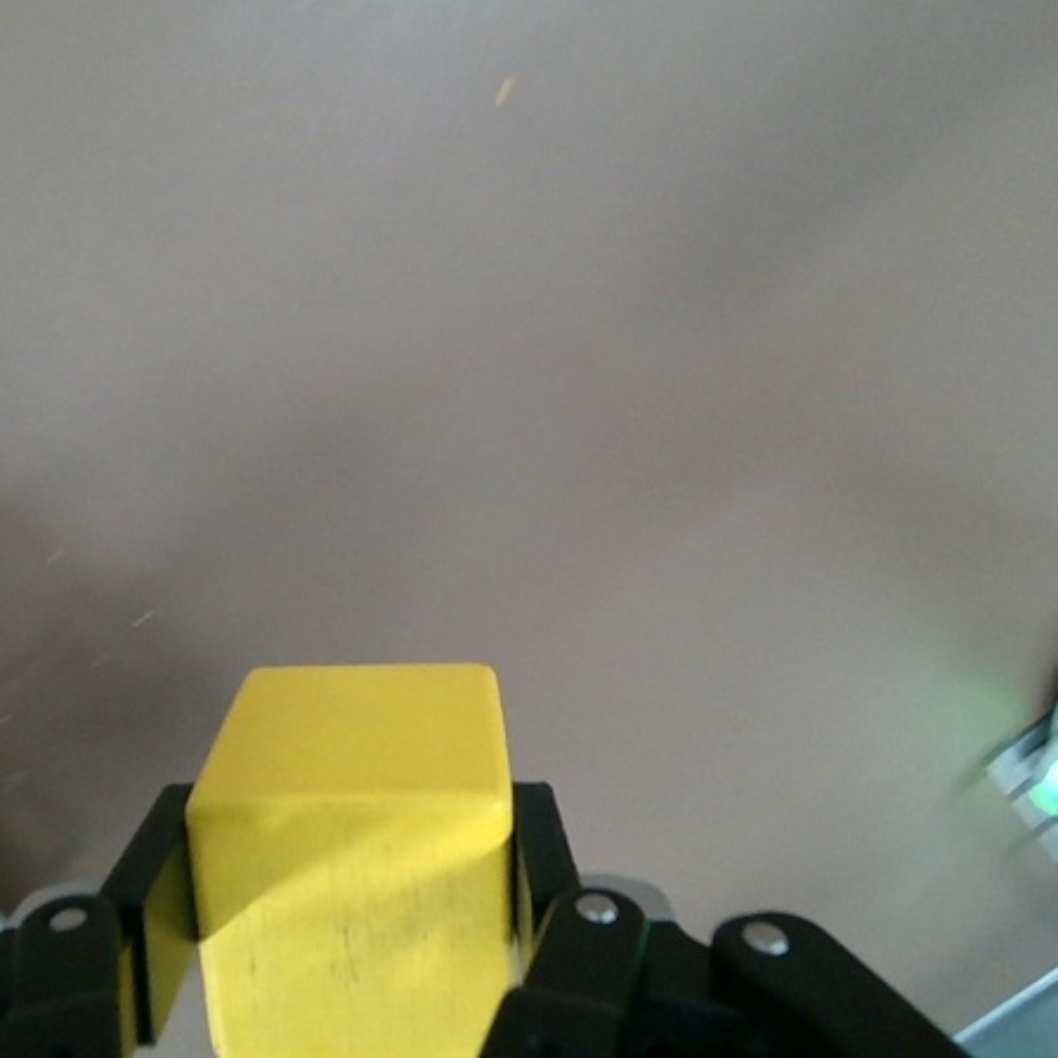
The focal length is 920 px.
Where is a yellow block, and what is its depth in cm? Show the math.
Position in the image: (350, 799)
Endpoints: (192, 860), (508, 860)
Apparent span = 508 - 192 = 316 px
Physical span: about 4.7 cm
Depth = focal length * physical span / apparent span = 920 * 4.7 / 316 = 13.7 cm
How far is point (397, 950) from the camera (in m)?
0.135
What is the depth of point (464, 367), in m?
0.449
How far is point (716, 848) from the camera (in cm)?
56.8
